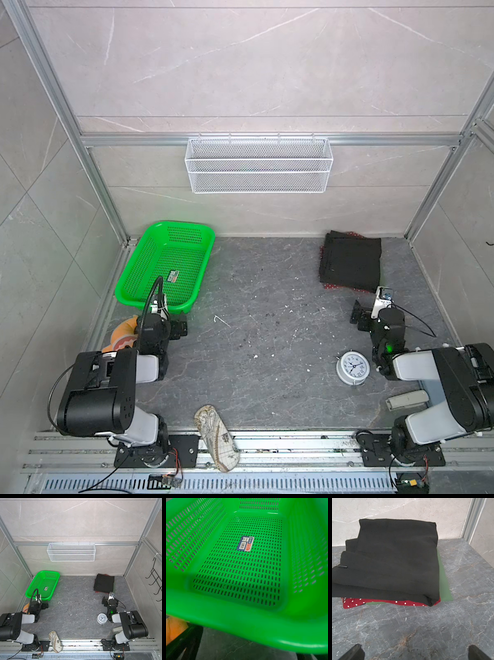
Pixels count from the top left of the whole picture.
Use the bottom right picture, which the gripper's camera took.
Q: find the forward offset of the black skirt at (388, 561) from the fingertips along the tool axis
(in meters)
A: roughly 0.137 m
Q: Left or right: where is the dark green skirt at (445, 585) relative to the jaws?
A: right
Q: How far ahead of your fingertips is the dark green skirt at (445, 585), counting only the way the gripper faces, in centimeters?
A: roughly 16.8 cm
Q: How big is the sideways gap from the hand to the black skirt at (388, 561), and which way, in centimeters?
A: left 5.4 cm
